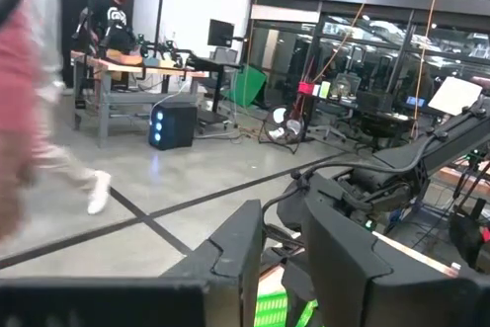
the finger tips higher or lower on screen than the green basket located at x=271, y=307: higher
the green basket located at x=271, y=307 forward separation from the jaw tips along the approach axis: 0.296 m
